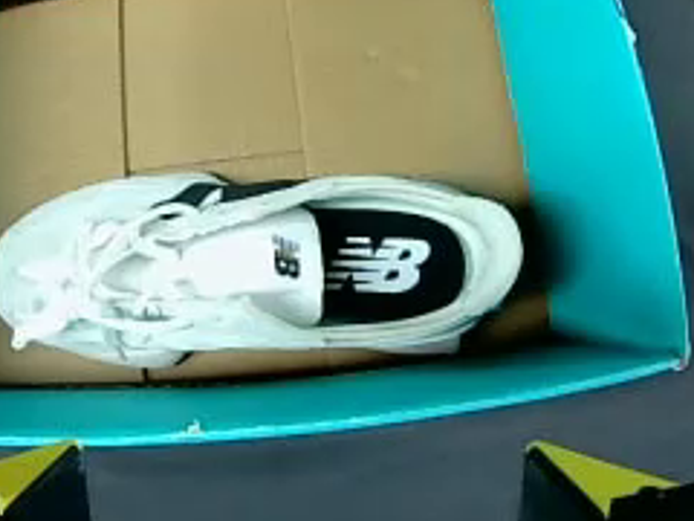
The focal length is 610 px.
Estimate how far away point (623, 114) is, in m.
0.24
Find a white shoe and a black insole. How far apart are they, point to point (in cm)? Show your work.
White shoe: at (143, 270), depth ≈ 28.8 cm
Black insole: at (394, 264), depth ≈ 31.8 cm
Gap in the image plane ≈ 12.6 cm
Depth gap = 31.8 - 28.8 = 3.0 cm
Total distance = sqrt(gap in the image plane^2 + depth gap^2) = sqrt(12.6^2 + 3.0^2) = 13.0 cm
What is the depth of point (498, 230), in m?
0.26
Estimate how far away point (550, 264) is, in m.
0.35
